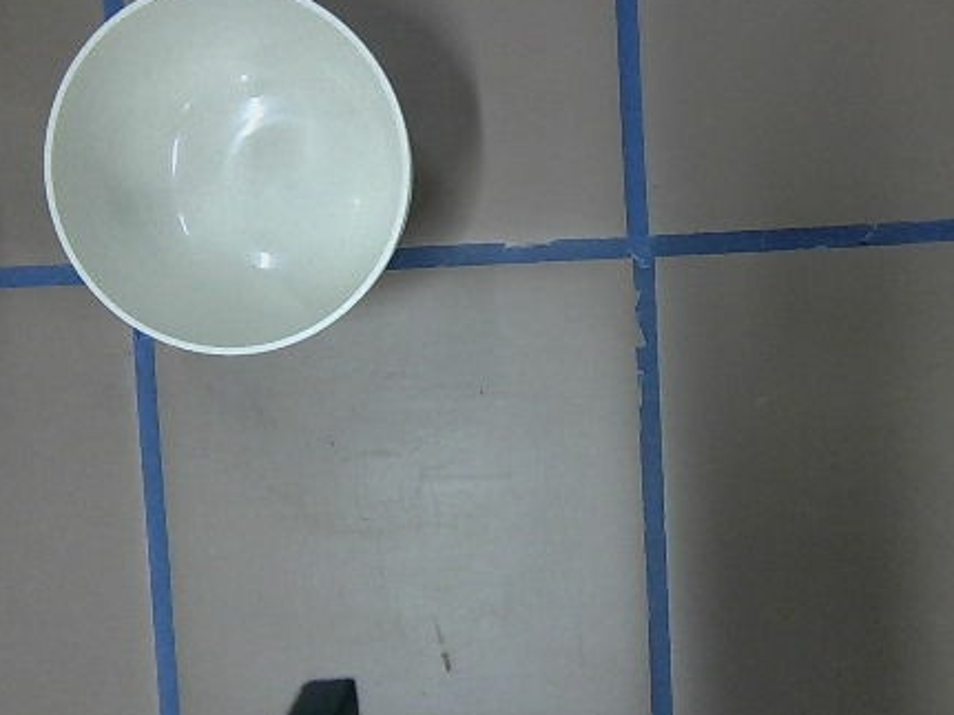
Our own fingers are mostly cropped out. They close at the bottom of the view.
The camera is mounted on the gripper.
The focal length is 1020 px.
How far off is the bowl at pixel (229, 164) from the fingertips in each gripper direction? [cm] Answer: About 17.9 centimetres left, 9.9 centimetres up and 32.6 centimetres forward.
